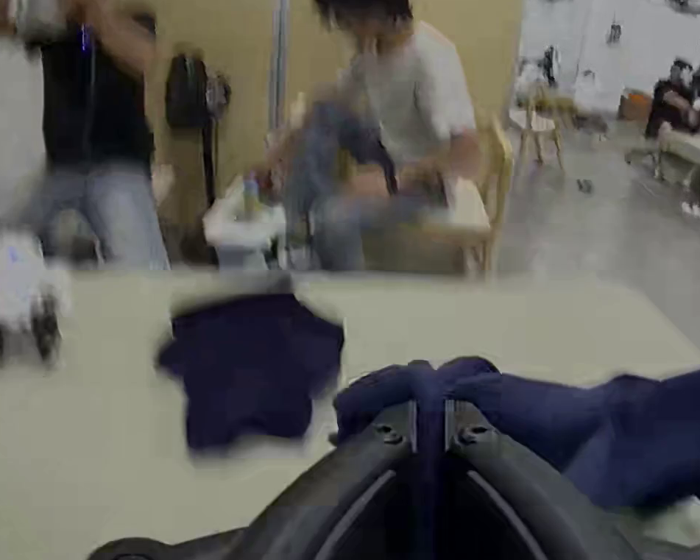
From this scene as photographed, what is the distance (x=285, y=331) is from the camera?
1.960 feet

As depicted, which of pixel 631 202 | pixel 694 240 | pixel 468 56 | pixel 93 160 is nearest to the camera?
pixel 93 160

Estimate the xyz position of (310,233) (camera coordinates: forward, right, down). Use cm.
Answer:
(115.1, -10.9, -12.6)

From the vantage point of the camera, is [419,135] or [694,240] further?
[694,240]

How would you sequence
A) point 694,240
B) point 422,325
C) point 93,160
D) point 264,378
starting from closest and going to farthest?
1. point 264,378
2. point 422,325
3. point 93,160
4. point 694,240

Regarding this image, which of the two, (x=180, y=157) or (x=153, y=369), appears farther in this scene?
(x=180, y=157)

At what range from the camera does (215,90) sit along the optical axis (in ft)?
4.84

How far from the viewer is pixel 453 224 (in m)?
1.21

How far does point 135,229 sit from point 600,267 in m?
2.01

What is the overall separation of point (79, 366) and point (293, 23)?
4.780ft

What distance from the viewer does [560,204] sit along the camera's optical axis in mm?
2575

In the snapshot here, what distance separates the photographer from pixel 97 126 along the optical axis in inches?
39.21

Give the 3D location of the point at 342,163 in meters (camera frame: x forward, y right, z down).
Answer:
(1.203, -0.027, -0.340)

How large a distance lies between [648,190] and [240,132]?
3.31 meters

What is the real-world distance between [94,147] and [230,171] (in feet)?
2.47

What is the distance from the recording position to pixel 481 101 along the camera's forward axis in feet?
5.21

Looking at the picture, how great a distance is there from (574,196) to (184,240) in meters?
2.58

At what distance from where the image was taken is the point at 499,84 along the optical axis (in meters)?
1.54

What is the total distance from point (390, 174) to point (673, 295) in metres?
1.57

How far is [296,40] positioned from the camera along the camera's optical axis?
1.51 meters

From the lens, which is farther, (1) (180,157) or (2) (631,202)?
(2) (631,202)

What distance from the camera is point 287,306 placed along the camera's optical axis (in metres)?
0.63

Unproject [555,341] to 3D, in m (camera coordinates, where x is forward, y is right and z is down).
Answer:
(0.702, 0.371, 0.123)
